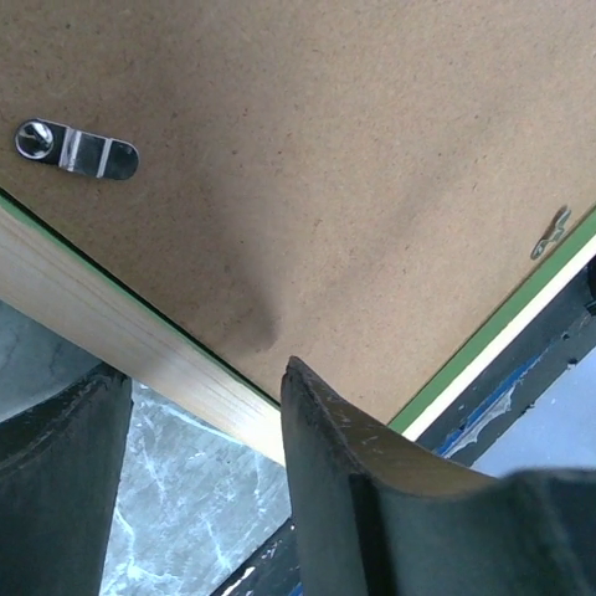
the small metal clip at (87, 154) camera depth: 11 cm.
